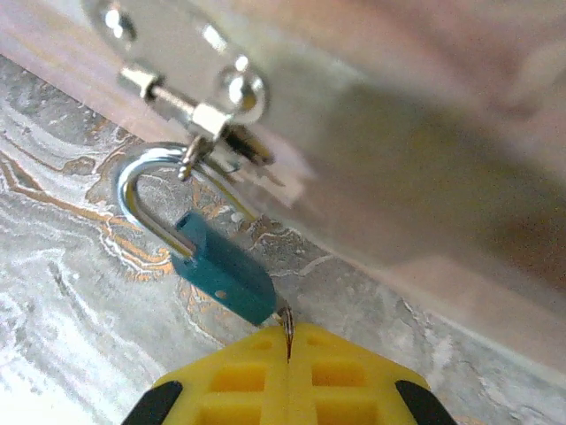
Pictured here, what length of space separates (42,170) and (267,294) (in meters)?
0.084

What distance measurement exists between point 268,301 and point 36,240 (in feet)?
0.248

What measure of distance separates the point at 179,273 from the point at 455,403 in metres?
0.090

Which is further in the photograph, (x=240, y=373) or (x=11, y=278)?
(x=11, y=278)

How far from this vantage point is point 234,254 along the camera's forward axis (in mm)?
88

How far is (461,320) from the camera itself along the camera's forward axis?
0.336 feet

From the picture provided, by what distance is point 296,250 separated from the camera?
11.0 centimetres

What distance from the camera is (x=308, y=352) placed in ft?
0.246

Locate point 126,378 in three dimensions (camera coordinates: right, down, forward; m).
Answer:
(-0.046, 0.048, 0.099)

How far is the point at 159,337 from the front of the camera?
102 millimetres

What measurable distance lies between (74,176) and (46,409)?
0.224ft

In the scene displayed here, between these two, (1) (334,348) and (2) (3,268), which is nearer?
(1) (334,348)

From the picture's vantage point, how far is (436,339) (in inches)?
4.20

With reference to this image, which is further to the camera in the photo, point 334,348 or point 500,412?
point 500,412

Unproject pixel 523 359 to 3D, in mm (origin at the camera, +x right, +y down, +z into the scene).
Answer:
(73, 45, 104)

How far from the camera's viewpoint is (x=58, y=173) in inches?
4.36

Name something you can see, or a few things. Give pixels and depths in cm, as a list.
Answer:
- padlock [221, 273]: 8.0 cm
- thin key [287, 326]: 9.2 cm

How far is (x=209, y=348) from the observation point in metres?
0.102
